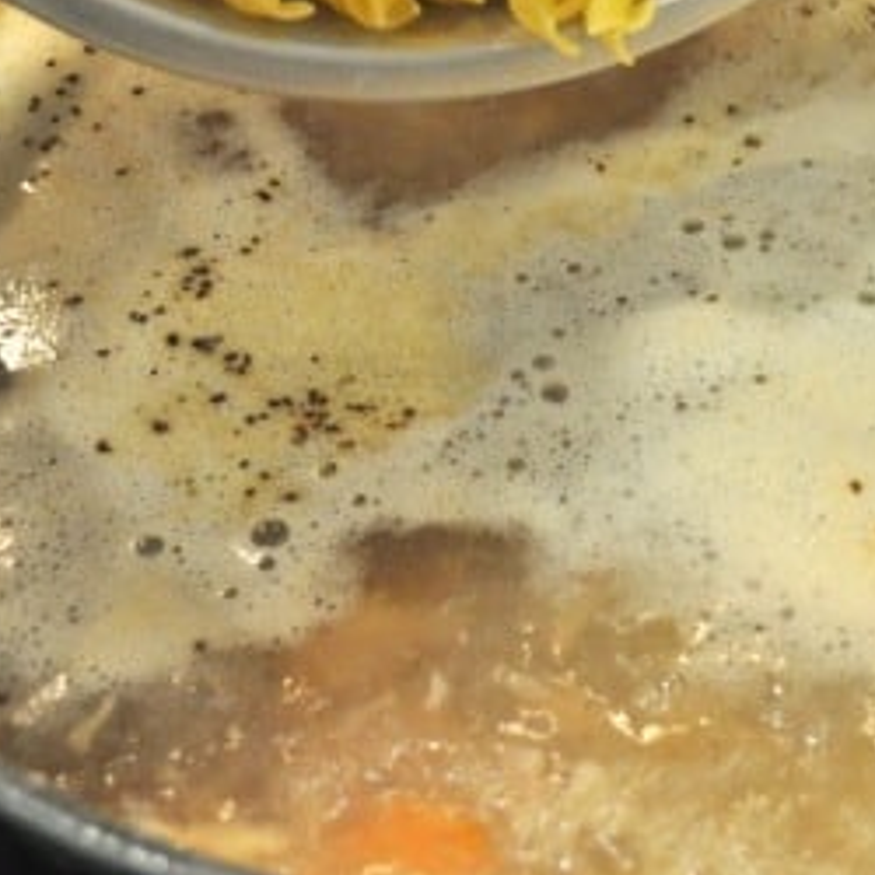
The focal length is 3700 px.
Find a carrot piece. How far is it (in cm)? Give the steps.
Location: (407, 852)
Opposite edges: (320, 845), (495, 855)
Apparent span = √((495 - 320)² + (855 - 845)²) = 175 px
Real span ≈ 2.0 cm
Distance from the camera = focal length × real span / apparent span = 3700 × 2.0 / 175 = 42.3 cm
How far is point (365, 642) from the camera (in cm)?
45.0
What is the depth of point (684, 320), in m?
0.483
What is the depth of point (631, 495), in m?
0.463
